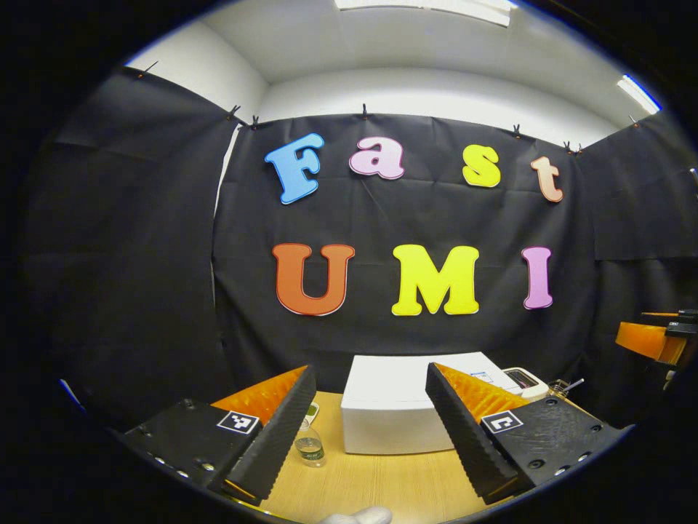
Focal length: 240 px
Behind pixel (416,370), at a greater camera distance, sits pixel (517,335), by 8.8 in.
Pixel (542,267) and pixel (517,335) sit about 13.4 in from each other.
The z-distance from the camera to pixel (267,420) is 3.0 in.
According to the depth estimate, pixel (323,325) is 31.7 in from the camera.
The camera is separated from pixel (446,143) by 32.3 in.
